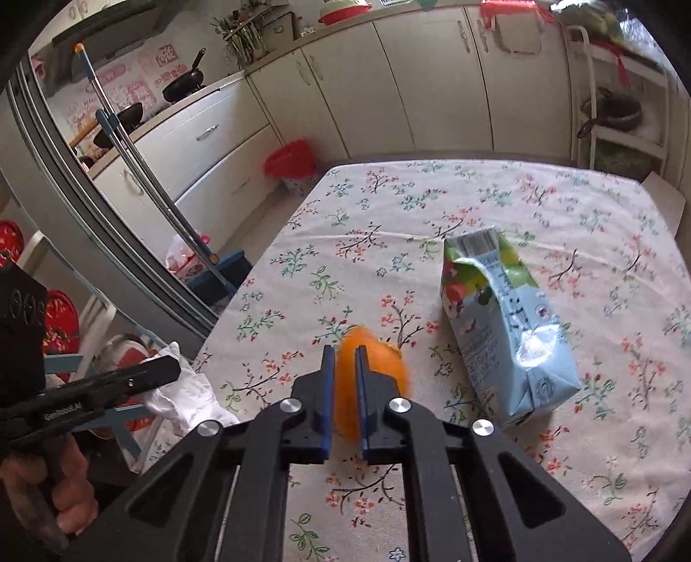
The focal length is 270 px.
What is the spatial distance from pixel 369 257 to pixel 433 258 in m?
0.060

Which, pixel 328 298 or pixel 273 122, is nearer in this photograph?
pixel 328 298

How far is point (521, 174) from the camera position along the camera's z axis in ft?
0.806

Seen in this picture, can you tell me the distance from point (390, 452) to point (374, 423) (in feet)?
0.035

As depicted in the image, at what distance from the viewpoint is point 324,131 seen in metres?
1.183

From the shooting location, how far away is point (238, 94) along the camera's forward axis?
1002 millimetres

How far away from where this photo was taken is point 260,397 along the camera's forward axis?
0.626ft

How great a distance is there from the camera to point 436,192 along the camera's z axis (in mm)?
274

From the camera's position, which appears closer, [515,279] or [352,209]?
[515,279]

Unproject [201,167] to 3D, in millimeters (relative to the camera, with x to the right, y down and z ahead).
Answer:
(-643, -549, 969)

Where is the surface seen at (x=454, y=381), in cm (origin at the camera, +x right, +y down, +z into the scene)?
(6.9, 5.7, 15.1)

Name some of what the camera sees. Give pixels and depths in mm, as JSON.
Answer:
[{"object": "blue juice carton", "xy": [510, 329], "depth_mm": 116}, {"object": "white plastic bag", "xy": [182, 394], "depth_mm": 151}, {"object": "soft orange peel", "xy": [380, 363], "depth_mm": 135}]

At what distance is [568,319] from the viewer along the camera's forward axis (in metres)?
0.139

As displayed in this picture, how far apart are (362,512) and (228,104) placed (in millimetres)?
1478

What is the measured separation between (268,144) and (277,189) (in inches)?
10.69

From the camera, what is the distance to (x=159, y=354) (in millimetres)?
149

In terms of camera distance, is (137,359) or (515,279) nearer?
(515,279)

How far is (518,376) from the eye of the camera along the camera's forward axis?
98mm
